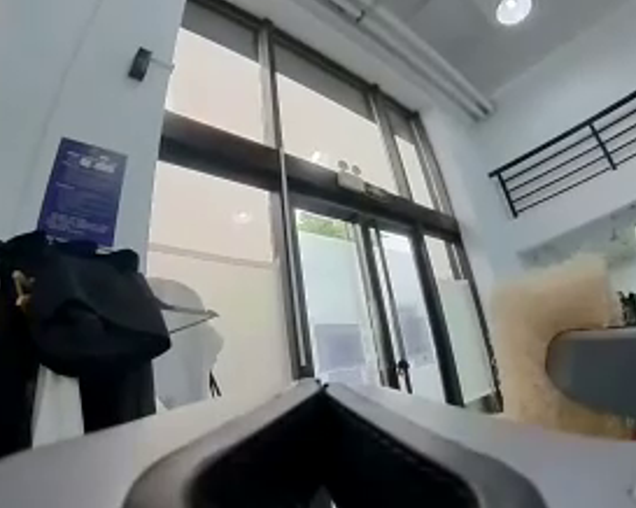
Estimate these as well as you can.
How much farther point x=467, y=199 is than point x=287, y=283 from the camera: 2.02 m.
Point x=534, y=357 appears at a camera distance of 0.13 m.
From where the picture was taken, point x=343, y=304 is about 2.58 m away.
The z-distance from the camera to point x=213, y=175 is 2.26 m.
The actual distance between point x=492, y=26 and point x=534, y=357 is close to 5.95 m.
From where the picture was taken, point x=350, y=57 is about 3.91 m away.
The camera depth at point x=492, y=26 is 4.27 m.
